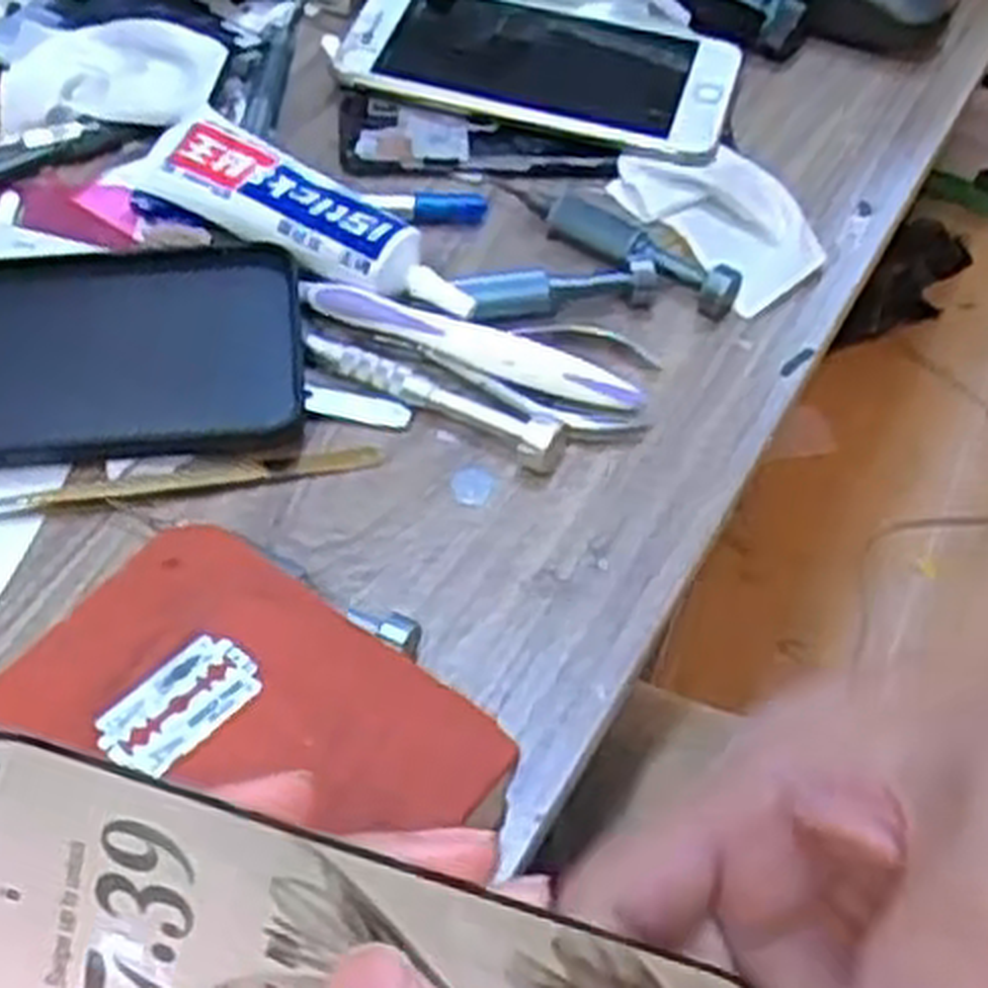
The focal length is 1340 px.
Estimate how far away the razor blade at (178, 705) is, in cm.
33.6
